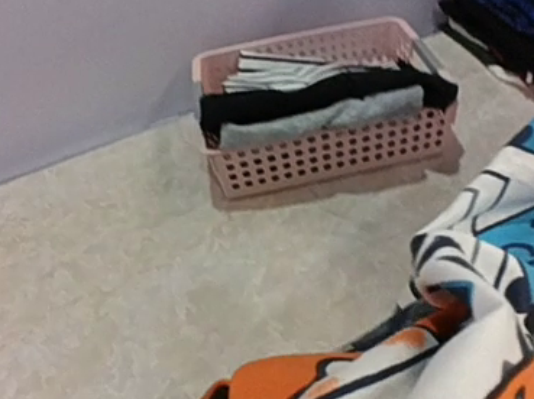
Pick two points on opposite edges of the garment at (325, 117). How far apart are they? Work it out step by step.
Real size ≈ 20.5 cm
Endpoints: (220, 139), (421, 98)
Size in the image = √((421 − 220)² + (139 − 98)²) = 205 px
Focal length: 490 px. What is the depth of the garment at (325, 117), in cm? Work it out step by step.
Depth = focal length × real size ÷ size in the image = 490 × 20.5 ÷ 205 = 49.0 cm
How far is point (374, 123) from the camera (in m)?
0.501
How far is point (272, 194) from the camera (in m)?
0.558
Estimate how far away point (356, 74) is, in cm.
48.1
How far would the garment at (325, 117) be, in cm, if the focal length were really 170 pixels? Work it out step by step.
Depth = focal length × real size ÷ size in the image = 170 × 20.5 ÷ 205 = 17.0 cm
